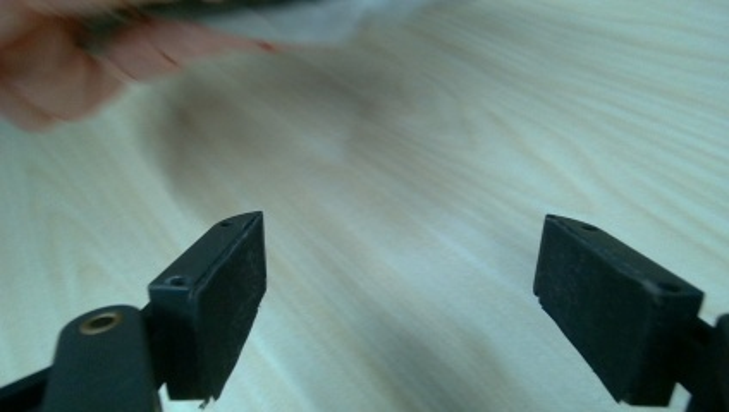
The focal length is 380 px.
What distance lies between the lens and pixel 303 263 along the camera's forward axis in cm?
15.6

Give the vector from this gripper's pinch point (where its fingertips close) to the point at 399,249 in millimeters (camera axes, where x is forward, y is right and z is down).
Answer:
(41, 6, 12)

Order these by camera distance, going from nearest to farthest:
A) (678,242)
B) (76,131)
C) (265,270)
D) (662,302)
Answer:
(662,302) < (265,270) < (678,242) < (76,131)

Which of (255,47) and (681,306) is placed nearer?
(681,306)

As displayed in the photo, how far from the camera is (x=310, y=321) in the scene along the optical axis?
142 millimetres

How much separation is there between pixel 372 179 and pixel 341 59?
9.1 centimetres

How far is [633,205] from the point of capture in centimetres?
15.1

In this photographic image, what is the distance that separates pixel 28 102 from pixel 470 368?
0.937ft

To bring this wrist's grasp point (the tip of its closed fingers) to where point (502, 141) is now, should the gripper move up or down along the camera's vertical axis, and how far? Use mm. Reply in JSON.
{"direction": "up", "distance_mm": 37}

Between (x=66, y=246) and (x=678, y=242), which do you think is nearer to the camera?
(x=678, y=242)

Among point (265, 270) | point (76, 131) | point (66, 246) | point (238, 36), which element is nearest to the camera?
point (265, 270)

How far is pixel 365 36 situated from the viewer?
0.231 m

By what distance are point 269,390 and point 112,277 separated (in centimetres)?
8.9

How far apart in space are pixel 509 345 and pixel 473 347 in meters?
0.012

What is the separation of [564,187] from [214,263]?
0.146 metres

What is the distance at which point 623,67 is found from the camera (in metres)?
0.192

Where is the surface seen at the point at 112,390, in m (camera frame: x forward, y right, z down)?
(0.046, -0.031, 0.023)

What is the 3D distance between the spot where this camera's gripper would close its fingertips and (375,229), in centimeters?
4.8

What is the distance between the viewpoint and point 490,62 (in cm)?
20.5

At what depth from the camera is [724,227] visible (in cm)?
14.2

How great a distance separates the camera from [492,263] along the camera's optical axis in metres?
0.146

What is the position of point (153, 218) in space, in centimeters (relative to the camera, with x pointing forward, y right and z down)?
(17.7, -10.0, 0.6)

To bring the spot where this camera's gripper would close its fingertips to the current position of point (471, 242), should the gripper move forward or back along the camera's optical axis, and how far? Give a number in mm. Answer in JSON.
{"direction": "forward", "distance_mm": 39}

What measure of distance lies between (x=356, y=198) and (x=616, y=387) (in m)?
0.117

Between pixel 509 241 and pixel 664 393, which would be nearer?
pixel 664 393

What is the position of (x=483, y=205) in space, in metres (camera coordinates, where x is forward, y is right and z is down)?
(0.160, 0.051, 0.000)

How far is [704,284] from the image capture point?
0.132 metres
